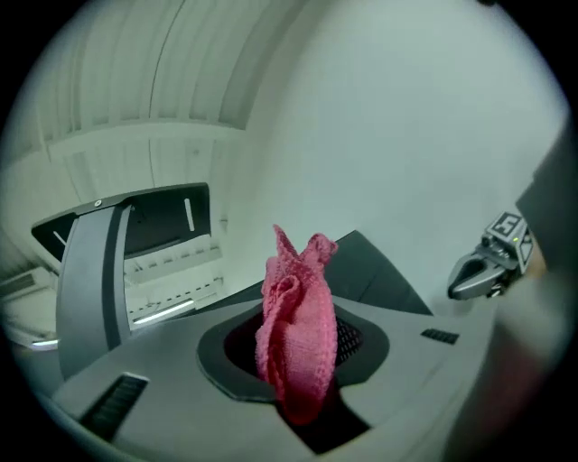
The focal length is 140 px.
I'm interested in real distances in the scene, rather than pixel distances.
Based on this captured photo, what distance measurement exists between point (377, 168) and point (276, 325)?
20.50 inches

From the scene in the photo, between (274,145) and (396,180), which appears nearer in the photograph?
(396,180)

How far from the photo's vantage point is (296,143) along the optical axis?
0.609 meters

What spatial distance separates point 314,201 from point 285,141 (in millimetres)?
374

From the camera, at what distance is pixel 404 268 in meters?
0.380

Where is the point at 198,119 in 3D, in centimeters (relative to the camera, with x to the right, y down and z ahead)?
(-65.4, -79.1, 70.2)

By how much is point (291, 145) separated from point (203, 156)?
2.654ft

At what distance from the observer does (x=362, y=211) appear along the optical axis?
46.2cm

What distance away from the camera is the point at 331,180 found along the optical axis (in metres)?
0.526

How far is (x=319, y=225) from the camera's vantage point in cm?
60.7

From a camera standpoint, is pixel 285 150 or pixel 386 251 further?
pixel 285 150

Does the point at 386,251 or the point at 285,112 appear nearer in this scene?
the point at 386,251

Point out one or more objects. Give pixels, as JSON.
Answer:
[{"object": "cloth", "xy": [296, 330]}]

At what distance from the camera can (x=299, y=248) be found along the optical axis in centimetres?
71.9

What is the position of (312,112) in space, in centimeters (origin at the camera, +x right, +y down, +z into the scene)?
(10.1, -54.0, 50.5)

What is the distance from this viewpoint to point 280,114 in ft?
2.077

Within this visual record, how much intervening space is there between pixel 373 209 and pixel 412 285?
0.303 metres

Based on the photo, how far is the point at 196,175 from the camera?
1.019 m
